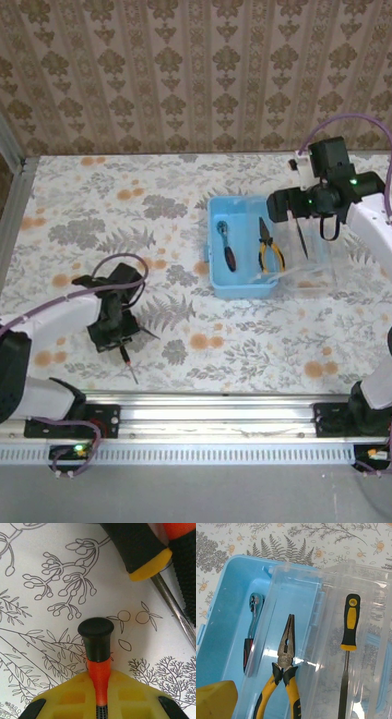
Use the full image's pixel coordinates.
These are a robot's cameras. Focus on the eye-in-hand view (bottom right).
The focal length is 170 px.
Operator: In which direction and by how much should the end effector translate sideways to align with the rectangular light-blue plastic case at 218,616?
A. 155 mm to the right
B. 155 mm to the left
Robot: B
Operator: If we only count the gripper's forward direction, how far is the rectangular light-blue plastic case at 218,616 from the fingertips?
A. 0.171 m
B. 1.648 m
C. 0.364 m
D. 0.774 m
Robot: A
